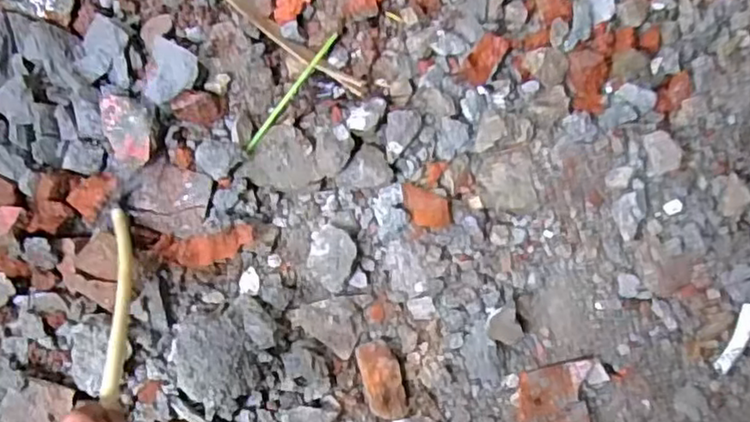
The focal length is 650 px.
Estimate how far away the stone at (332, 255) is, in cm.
84.5
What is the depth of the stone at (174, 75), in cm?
81.5
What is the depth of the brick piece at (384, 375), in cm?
82.5
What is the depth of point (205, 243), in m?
0.804
